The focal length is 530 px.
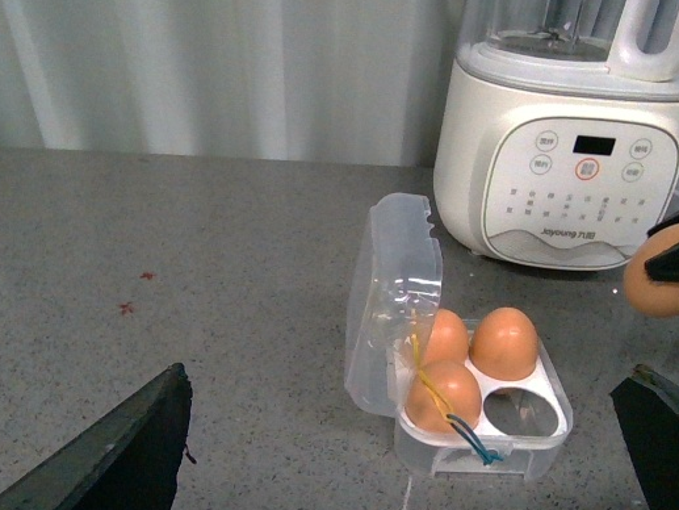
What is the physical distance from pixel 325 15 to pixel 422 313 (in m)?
0.502

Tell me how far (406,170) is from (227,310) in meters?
0.371

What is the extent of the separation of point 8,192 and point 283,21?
0.371 metres

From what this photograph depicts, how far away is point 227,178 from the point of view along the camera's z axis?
2.183 ft

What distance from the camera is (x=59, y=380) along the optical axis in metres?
0.344

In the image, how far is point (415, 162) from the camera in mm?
697

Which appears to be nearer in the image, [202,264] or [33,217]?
[202,264]

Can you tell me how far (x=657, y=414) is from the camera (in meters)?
0.085

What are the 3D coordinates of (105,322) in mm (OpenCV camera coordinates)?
(-177, 51, 400)

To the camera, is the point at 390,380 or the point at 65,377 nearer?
the point at 390,380

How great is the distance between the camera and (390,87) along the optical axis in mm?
653

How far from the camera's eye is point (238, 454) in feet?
0.970

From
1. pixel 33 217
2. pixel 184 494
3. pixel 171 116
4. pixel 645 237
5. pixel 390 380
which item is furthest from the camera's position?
pixel 171 116

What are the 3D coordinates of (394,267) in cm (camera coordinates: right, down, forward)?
(2.4, 0.5, 22.3)

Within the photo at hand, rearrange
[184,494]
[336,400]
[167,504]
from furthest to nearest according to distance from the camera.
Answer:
[336,400], [184,494], [167,504]

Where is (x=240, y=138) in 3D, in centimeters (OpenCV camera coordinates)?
(-13.0, -15.4, 70.7)

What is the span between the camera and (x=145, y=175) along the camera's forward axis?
66.5cm

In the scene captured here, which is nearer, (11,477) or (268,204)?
(11,477)

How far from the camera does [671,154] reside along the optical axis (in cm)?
39.7

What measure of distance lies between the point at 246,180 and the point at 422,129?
23.3 cm

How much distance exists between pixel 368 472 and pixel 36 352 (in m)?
0.248

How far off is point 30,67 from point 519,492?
73.0 cm

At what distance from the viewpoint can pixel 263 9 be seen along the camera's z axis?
61.9 cm
